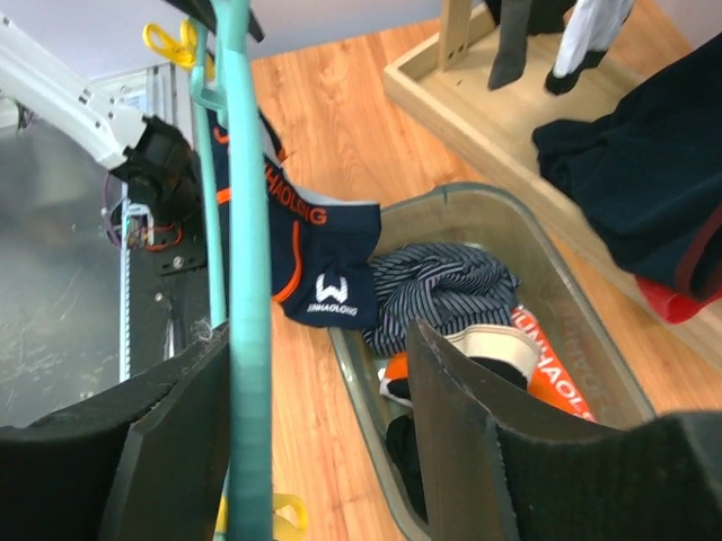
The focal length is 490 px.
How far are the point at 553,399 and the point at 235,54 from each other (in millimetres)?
456

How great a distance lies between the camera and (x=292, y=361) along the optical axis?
1.857 feet

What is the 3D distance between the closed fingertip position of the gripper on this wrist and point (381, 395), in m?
0.40

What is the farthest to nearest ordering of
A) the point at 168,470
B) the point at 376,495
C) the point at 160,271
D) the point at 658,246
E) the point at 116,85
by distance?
the point at 116,85 → the point at 160,271 → the point at 376,495 → the point at 658,246 → the point at 168,470

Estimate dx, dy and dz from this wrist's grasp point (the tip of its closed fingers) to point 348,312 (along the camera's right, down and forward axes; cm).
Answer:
(-0.3, 2.4, 34.1)

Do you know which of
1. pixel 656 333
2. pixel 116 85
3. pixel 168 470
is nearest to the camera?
pixel 168 470

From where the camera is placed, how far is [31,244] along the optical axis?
0.67 metres

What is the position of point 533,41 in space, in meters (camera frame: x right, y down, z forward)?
(0.261, -0.349, 0.738)

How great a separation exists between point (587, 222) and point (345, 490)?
0.38m

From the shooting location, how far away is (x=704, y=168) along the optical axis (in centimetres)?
49.7

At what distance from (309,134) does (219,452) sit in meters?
0.65

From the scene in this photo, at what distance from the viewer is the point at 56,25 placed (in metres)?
0.71

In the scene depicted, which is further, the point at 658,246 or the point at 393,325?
the point at 393,325

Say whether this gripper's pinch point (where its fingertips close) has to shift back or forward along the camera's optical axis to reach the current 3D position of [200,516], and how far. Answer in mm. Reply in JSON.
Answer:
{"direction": "back", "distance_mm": 47}

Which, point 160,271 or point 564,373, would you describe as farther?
point 160,271

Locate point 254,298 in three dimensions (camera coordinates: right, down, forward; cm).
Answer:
(-2.7, 0.7, 12.0)

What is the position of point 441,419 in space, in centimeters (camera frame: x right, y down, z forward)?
(1.7, 3.1, 10.0)

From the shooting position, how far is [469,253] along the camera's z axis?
577 mm

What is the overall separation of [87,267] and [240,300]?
0.62 metres

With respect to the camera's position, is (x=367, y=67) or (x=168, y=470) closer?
(x=168, y=470)

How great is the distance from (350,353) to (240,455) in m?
0.38

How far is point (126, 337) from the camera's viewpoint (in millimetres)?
590

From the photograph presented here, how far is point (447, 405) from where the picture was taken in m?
0.09

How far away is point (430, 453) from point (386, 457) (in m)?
0.35

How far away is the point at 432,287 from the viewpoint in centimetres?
52.3

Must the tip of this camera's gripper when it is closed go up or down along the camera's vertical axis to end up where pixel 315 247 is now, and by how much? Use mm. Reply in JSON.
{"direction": "up", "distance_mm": 43}

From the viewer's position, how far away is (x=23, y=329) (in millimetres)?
608
